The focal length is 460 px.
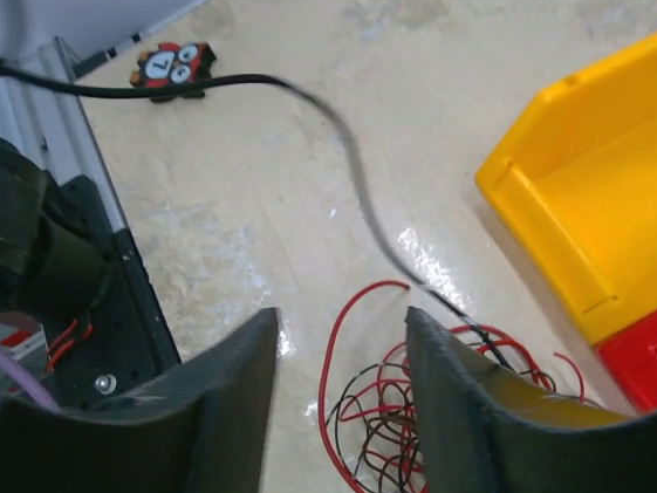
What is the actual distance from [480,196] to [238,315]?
7.26 inches

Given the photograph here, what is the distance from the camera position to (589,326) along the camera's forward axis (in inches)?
9.00

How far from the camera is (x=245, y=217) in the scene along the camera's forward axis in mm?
350

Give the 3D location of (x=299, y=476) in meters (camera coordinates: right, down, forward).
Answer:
(-0.017, 0.136, 0.267)

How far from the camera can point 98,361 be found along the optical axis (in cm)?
31.8

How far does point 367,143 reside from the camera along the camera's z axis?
34.9cm

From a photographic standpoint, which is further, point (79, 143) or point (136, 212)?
point (79, 143)

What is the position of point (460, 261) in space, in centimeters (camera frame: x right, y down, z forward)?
(8.5, 1.0, 29.4)

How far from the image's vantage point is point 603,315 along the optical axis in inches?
8.75

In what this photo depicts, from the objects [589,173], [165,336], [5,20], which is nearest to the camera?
[589,173]

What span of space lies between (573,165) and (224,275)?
250 mm

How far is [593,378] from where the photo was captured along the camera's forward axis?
0.811 ft

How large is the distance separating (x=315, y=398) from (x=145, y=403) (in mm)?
222

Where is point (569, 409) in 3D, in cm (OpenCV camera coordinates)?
(3.5, 2.4, 6.5)

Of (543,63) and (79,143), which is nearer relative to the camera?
(543,63)

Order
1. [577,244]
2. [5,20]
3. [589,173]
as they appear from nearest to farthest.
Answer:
[577,244], [589,173], [5,20]

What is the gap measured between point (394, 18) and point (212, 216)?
8.92 inches

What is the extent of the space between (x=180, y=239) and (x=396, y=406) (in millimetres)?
204

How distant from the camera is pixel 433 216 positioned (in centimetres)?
31.2

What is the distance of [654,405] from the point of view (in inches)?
8.10

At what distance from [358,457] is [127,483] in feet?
0.767

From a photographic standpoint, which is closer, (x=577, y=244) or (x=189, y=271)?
(x=577, y=244)

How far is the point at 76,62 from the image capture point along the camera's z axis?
0.503 meters
